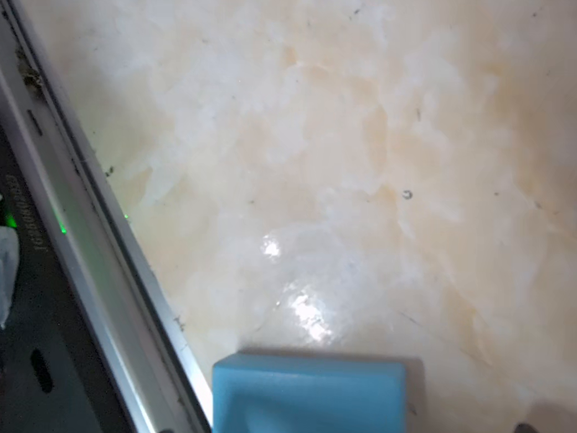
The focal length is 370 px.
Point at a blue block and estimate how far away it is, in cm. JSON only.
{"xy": [309, 417], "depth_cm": 10.5}
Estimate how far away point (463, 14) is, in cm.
11.2
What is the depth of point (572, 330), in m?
0.102
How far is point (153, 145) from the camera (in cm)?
13.9
